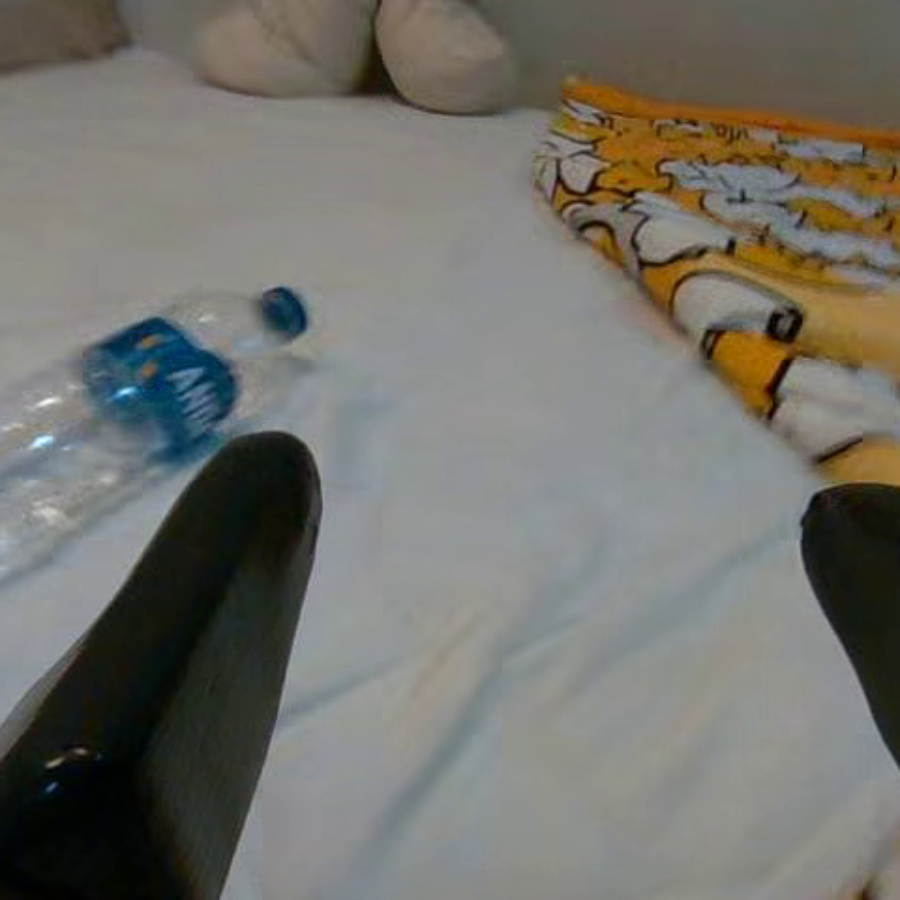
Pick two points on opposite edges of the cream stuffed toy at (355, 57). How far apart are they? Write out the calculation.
Actual span ~ 45.1 cm
Edge pixels: (195, 57), (510, 57)
Apparent span = 510 - 195 = 315 px
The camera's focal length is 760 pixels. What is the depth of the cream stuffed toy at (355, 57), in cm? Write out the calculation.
Depth = focal length * actual span / apparent span = 760 * 45.1 / 315 = 108.8 cm
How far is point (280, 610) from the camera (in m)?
0.087
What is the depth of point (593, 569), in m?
0.320
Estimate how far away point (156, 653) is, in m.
0.061
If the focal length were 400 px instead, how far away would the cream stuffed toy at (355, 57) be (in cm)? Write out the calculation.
Depth = focal length * actual span / apparent span = 400 * 45.1 / 315 = 57.3 cm
